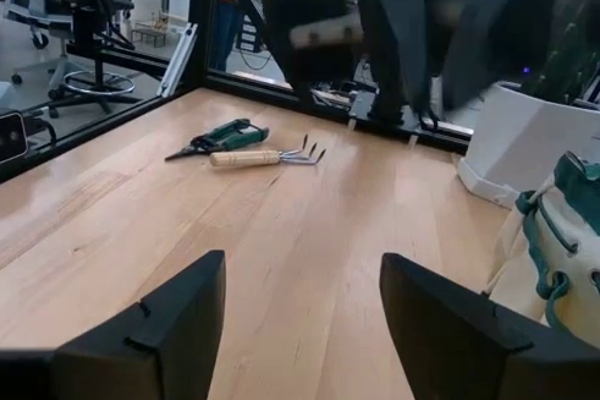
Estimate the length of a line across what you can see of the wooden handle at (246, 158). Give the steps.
Real size ≈ 8.9 cm
Edges: (210, 158), (279, 158)
Size in pixels = 279 - 210 = 69 px
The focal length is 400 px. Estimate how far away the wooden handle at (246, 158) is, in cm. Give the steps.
Depth = focal length * real size / size in pixels = 400 * 8.9 / 69 = 51.6 cm
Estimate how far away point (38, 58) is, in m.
3.50
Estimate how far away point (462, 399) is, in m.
0.07
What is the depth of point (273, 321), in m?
0.28
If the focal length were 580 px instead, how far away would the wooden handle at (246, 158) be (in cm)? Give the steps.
Depth = focal length * real size / size in pixels = 580 * 8.9 / 69 = 74.8 cm
